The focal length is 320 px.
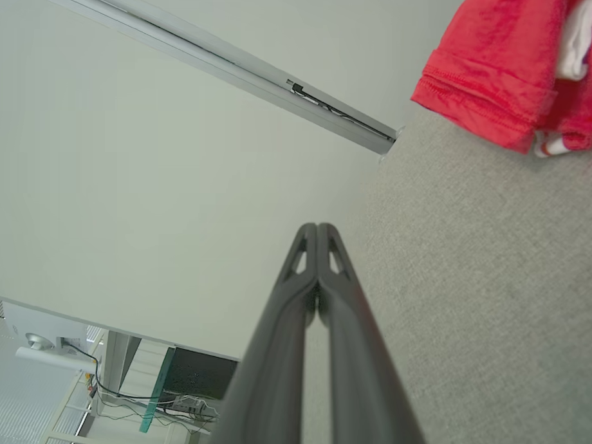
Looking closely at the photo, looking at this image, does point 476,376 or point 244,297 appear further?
point 244,297

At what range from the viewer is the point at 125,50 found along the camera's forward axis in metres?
0.616

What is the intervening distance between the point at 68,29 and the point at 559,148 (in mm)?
791

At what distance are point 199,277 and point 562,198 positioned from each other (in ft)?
3.150

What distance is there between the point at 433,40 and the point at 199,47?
0.449 metres

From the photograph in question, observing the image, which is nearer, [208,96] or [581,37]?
[581,37]

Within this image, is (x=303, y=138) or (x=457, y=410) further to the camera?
(x=303, y=138)

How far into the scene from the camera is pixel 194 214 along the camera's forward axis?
843 millimetres

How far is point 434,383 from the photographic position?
191 millimetres

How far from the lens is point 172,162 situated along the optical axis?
29.78 inches

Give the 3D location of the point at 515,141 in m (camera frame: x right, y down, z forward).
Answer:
(0.117, -0.043, 0.156)

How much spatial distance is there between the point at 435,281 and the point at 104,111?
2.460 ft

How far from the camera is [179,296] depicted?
1046mm

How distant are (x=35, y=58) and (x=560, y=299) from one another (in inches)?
34.92

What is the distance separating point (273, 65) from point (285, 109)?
87mm

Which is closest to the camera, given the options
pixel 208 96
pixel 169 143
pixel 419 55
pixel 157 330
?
pixel 419 55

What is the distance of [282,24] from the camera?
1.876 feet

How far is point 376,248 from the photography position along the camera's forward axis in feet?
1.040

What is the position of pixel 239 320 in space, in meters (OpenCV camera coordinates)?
(-0.197, 0.342, 1.117)

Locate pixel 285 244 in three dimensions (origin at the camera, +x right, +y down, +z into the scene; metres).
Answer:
(-0.029, 0.062, 0.884)

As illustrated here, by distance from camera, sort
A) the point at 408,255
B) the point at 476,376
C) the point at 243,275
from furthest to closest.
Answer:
the point at 243,275
the point at 408,255
the point at 476,376

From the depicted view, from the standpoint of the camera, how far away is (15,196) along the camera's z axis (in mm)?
837

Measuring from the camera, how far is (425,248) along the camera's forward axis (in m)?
0.241
